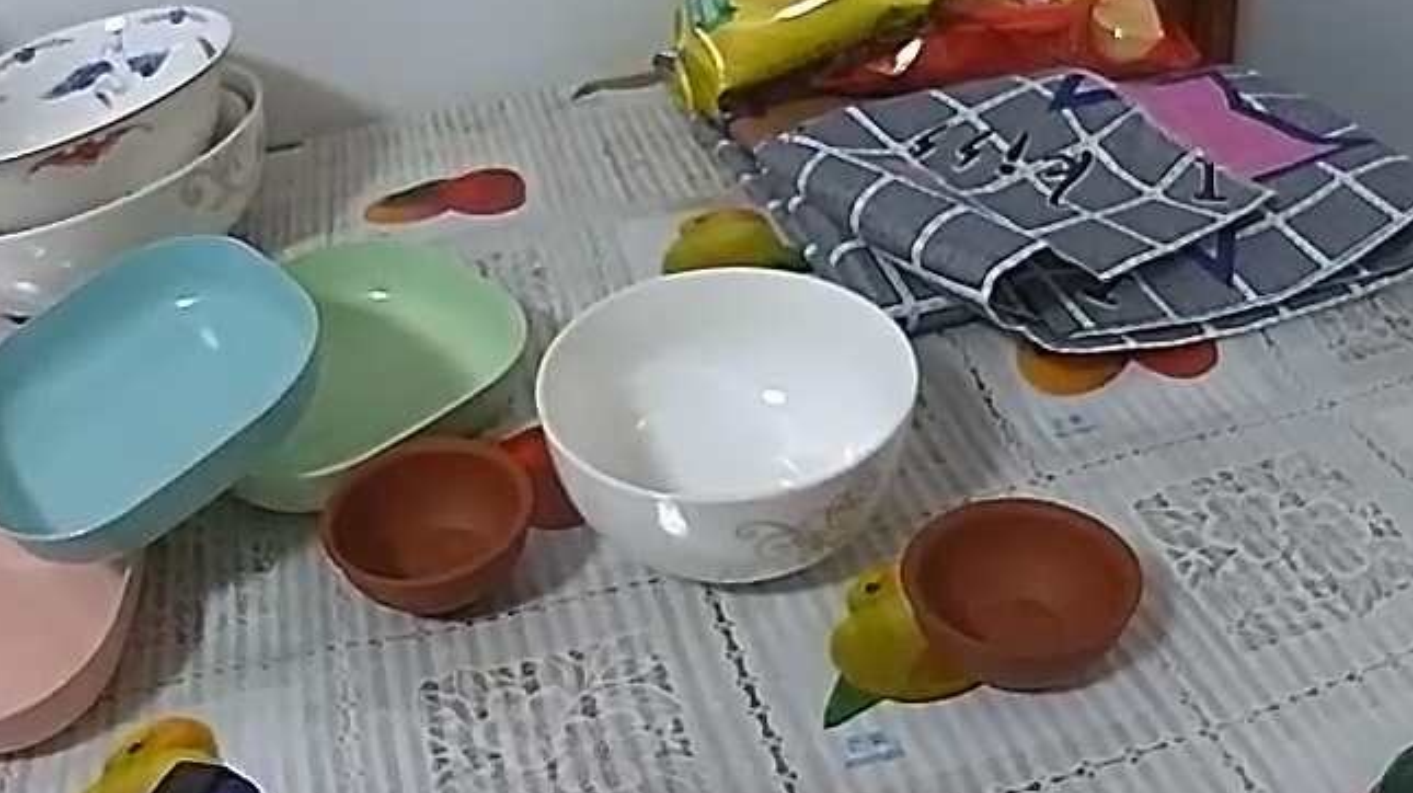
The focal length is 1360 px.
Is the white bowl at (x=719, y=417) thinner than 30 cm in width?
A. No
B. Yes
B.
As the image shows it, is the cloth at (x=1208, y=200) left or right of the white bowl at (x=719, y=417)?
A. left
B. right
B.
Up or down in the image: which way must the cloth at (x=1208, y=200) move to reach the white bowl at (x=719, y=417)?
A. down
B. up
A.
